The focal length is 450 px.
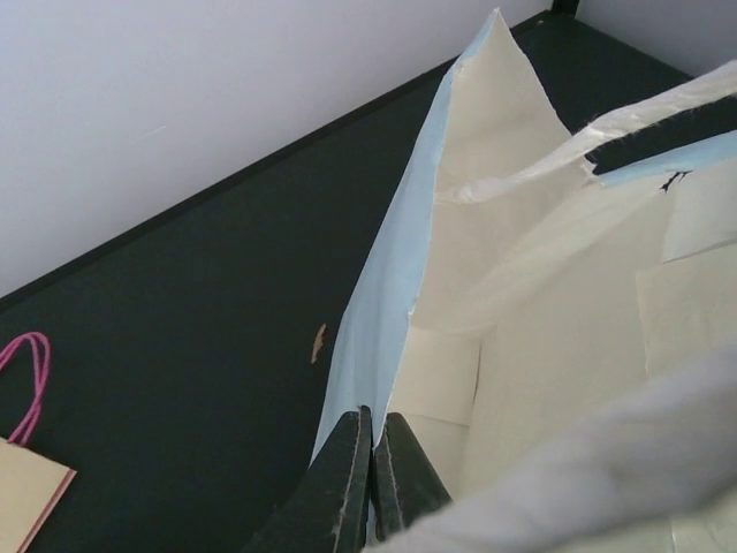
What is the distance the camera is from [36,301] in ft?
1.573

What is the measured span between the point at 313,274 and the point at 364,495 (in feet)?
1.327

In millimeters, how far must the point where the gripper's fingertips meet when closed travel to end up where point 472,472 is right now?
207

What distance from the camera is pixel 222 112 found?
19.96 inches

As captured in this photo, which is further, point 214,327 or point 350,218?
point 350,218

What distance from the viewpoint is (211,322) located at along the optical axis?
1.453 ft

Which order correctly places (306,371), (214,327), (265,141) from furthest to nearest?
(265,141)
(214,327)
(306,371)

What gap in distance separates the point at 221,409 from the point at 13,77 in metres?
0.331

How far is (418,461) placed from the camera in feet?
0.225

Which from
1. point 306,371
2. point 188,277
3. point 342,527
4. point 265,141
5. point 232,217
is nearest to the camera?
point 342,527

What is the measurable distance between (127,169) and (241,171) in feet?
0.415

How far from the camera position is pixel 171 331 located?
0.442 m

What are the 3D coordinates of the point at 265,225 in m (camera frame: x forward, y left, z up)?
(0.503, 0.116, 0.060)

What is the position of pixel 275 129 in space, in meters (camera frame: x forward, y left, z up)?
(0.565, 0.118, 0.188)

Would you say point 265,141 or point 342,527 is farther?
point 265,141

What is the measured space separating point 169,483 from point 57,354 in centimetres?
18.7

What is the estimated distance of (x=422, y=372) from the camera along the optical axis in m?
0.288

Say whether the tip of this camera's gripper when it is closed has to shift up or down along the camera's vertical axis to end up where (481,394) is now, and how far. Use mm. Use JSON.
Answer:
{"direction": "down", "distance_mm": 41}

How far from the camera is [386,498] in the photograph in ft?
0.202

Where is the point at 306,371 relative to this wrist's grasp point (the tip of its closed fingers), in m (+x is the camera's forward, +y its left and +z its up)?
(0.311, 0.057, -0.050)

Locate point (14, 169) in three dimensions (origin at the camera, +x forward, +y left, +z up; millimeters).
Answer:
(423, 337, 103)

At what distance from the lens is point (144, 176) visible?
505 millimetres

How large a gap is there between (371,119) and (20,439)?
50.4 centimetres

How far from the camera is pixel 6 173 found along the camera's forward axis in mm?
421

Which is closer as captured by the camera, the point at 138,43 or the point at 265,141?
the point at 138,43

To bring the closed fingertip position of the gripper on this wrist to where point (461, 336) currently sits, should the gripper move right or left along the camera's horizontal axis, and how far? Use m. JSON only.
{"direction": "right", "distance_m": 0.060}

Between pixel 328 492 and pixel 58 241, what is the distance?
559 millimetres
